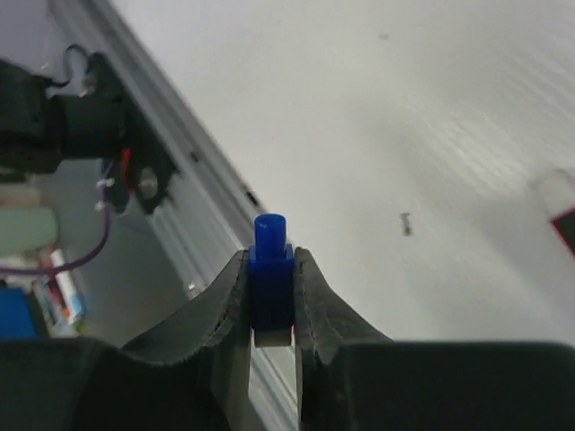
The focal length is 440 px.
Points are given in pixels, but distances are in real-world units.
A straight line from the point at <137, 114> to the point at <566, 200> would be 0.36 meters long.
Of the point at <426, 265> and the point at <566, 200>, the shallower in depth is the point at <566, 200>.
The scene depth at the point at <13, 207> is 0.65 meters.
